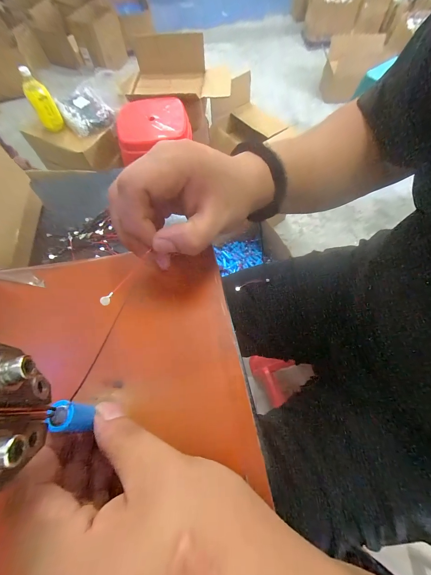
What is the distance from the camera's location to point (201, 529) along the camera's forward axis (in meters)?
0.093

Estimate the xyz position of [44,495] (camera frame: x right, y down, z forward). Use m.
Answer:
(-0.067, 0.082, 0.096)

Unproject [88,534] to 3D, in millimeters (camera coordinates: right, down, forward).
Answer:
(-44, 86, 85)

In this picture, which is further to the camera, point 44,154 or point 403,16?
point 403,16

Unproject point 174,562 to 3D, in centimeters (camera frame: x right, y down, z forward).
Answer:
(-1.4, 9.2, 8.2)

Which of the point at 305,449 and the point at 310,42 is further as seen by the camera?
the point at 310,42

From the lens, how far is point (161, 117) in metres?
0.923

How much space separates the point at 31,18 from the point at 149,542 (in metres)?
2.664

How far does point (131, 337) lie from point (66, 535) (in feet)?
0.389

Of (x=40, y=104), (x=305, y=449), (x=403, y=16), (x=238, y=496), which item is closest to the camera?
(x=238, y=496)

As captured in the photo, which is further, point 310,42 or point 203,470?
point 310,42

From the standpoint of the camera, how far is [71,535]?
8.5 centimetres

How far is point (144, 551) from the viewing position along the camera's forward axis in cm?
8.3

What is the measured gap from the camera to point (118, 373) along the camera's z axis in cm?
17.8

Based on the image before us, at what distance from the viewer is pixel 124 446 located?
11.9cm

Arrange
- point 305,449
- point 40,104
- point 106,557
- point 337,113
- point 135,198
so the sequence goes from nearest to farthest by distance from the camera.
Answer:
point 106,557 → point 135,198 → point 337,113 → point 305,449 → point 40,104

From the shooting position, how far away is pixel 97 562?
0.078 m

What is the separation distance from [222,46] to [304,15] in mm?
730

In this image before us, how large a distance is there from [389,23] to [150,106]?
6.601 feet

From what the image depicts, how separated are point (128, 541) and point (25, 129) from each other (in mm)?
1380

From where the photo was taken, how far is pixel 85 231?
0.370m

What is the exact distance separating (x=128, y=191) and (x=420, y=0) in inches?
107.59

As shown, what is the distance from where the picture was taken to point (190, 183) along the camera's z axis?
158 mm
